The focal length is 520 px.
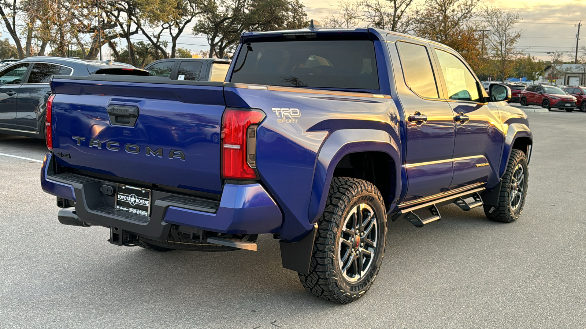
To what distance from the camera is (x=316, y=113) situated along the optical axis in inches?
130

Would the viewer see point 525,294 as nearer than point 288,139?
No

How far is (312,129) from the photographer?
3.27 m

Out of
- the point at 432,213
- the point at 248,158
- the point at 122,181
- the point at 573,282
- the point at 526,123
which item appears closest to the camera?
the point at 248,158

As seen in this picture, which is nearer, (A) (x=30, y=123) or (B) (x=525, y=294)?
(B) (x=525, y=294)

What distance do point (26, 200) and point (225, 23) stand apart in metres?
38.2

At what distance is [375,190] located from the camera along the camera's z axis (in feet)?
12.7

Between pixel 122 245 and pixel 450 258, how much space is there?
289 centimetres

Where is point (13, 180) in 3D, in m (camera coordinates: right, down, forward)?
(-4.02, 0.23, 7.42)

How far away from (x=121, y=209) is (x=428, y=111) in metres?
2.67

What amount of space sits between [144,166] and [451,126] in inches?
114

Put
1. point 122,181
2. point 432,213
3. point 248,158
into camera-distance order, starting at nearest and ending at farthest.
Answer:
point 248,158 → point 122,181 → point 432,213

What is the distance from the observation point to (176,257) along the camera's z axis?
4.56 meters

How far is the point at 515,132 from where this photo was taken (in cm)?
593

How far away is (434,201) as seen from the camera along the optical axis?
4.86 m

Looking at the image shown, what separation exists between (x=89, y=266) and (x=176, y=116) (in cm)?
189

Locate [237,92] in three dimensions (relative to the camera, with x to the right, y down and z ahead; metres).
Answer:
(-0.31, -0.40, 2.88)

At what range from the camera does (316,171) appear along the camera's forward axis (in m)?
3.27

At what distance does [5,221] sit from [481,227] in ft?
17.0

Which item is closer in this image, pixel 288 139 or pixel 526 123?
pixel 288 139

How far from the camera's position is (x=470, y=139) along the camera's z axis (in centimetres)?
513

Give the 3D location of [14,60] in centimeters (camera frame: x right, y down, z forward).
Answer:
(-1061, -397, 1964)

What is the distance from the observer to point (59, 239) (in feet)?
16.1
